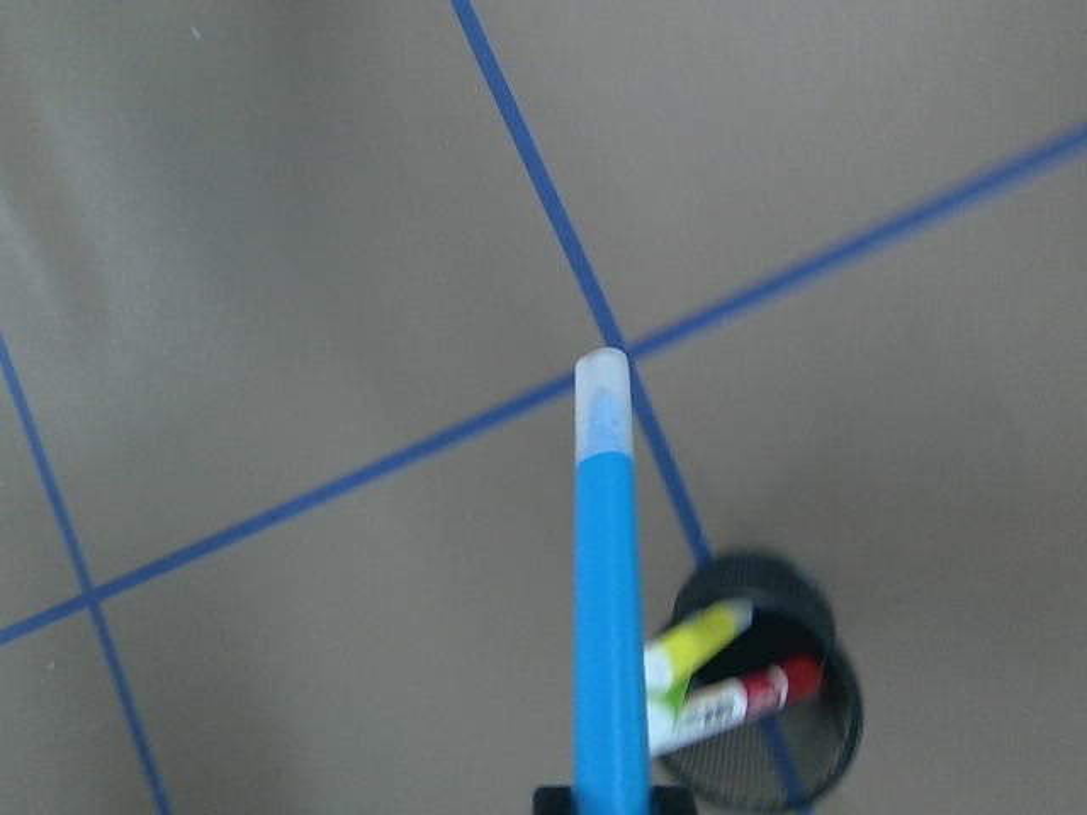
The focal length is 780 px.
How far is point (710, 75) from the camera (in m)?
0.407
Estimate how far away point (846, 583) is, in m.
0.401
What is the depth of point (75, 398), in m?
0.533
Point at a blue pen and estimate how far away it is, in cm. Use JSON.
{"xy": [608, 674], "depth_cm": 16.0}
